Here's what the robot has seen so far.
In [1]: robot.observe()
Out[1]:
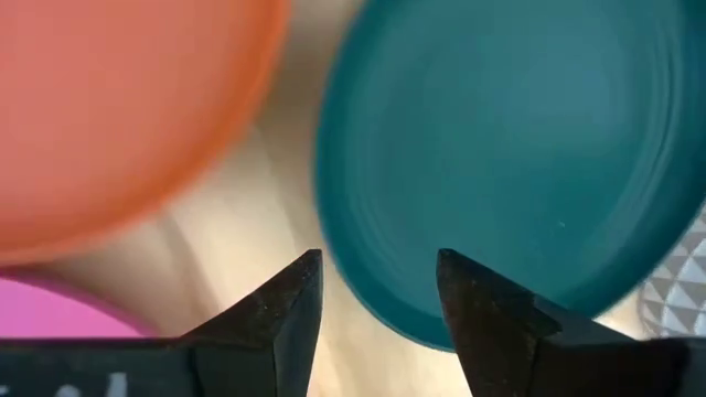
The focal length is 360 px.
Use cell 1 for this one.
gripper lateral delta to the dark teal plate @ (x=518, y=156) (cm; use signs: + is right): +7
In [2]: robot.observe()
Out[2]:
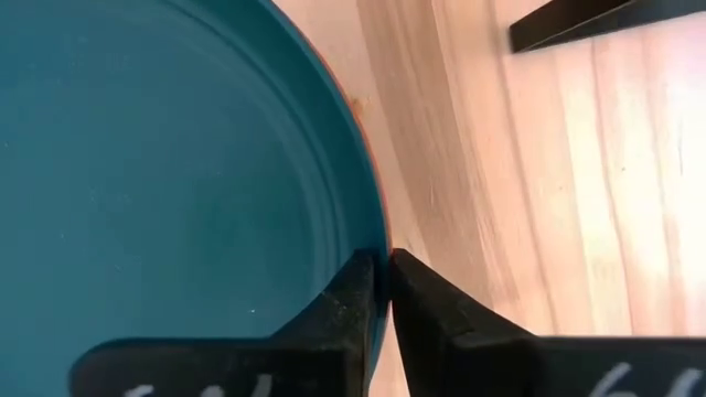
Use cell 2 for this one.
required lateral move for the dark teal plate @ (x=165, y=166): left
